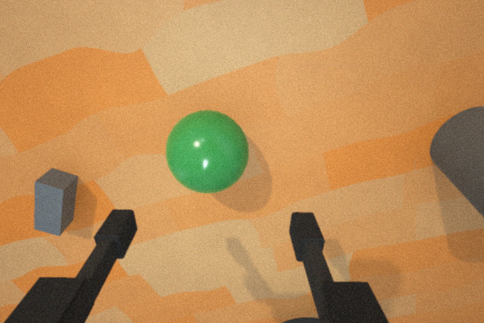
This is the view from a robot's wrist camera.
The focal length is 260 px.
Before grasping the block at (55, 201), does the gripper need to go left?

yep

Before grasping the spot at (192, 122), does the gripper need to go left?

yep

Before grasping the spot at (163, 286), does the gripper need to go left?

yep

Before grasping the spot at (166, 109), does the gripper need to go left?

yep

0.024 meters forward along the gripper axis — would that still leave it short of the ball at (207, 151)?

yep

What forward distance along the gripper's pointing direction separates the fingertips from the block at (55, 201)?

6.9 centimeters

